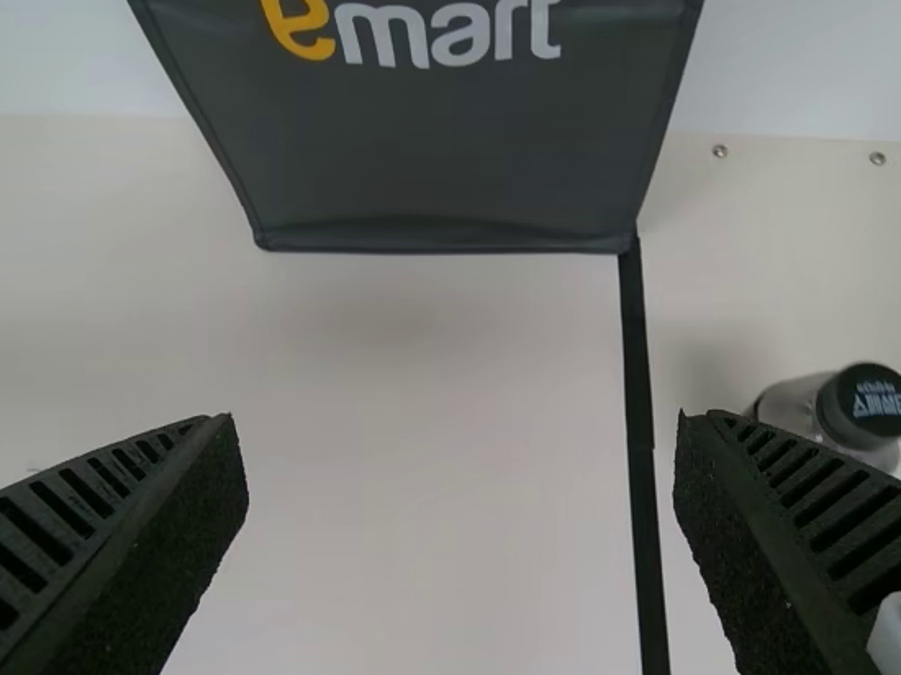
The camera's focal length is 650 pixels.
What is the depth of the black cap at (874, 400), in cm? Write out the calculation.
Actual span ≈ 4.2 cm
Edge pixels: (835, 439), (899, 376)
Span in the image = √((899 − 835)² + (439 − 376)²) = 90 px
Depth = focal length × actual span ÷ span in the image = 650 × 4.2 ÷ 90 = 30.3 cm
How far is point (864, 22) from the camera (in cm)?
46.6
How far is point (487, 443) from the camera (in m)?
0.449
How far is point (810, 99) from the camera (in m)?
0.530
